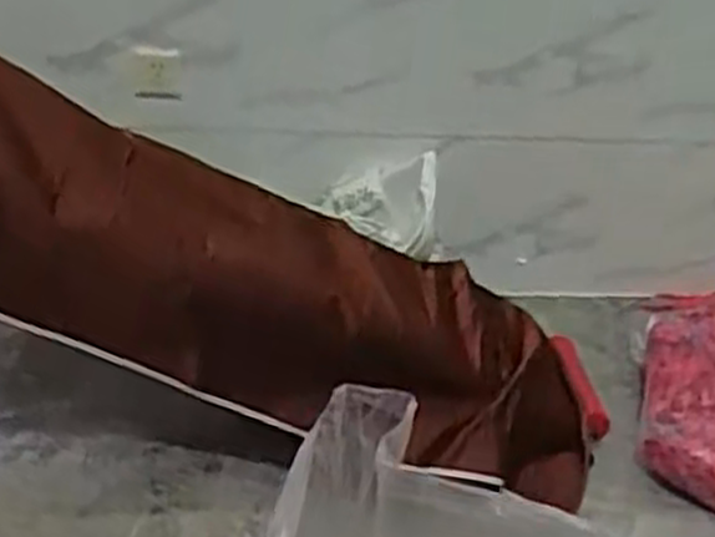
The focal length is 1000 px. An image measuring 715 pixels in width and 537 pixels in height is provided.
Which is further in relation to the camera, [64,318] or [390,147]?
[390,147]

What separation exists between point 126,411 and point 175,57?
0.656m

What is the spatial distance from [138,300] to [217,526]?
420mm

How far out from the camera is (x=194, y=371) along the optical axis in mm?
1449

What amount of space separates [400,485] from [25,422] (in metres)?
1.219

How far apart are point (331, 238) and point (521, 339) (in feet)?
1.312

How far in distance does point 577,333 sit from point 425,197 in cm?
45.4

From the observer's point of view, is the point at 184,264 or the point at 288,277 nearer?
the point at 184,264

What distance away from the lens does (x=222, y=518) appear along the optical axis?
1596 millimetres

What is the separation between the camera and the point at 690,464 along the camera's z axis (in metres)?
1.575

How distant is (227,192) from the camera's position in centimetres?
166.2

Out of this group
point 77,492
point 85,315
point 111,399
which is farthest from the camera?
point 111,399

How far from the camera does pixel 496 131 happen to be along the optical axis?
6.121 ft

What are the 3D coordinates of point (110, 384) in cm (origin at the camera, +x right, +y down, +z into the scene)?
(-45.0, 21.1, 180.3)

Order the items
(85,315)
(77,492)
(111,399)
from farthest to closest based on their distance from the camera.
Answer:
1. (111,399)
2. (77,492)
3. (85,315)

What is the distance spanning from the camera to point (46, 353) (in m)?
1.860

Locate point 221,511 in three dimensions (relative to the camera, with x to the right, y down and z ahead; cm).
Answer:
(-22.2, 39.4, 160.5)

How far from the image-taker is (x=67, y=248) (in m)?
1.391

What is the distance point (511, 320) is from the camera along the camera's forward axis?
6.105 ft

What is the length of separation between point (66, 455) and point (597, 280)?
1119 millimetres

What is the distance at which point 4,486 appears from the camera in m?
1.599

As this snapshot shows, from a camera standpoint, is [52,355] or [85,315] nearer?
[85,315]

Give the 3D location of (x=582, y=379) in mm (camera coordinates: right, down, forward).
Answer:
(400, 198, 1788)
